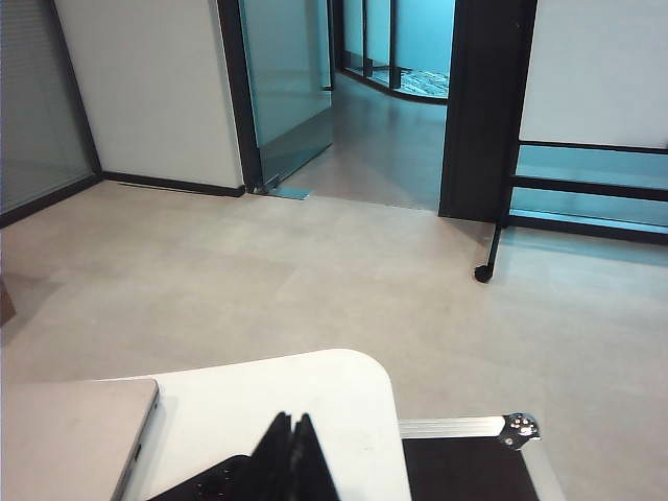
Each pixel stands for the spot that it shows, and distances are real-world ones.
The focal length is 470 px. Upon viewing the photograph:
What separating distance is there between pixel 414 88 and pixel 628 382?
3.54 meters

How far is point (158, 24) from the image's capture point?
7.349 ft

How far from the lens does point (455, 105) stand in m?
1.99

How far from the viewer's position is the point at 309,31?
9.268 ft

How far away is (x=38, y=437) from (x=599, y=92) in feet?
5.64

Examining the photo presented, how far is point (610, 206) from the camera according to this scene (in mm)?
2008

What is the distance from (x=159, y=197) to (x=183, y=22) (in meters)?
0.90

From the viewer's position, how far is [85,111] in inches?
105.79

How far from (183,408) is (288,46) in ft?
8.35

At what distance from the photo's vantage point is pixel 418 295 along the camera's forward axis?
66.49 inches

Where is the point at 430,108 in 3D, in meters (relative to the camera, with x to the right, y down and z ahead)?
(0.791, -1.233, 4.158)

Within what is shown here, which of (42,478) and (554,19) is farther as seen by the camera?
(554,19)

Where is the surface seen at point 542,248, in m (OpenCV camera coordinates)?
(0.825, 0.000, 1.943)

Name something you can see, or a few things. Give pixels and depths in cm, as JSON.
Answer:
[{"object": "phone", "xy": [214, 481], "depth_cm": 31.8}]

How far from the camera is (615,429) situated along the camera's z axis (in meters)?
1.17

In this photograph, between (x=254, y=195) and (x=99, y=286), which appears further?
(x=254, y=195)

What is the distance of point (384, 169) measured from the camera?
9.327ft
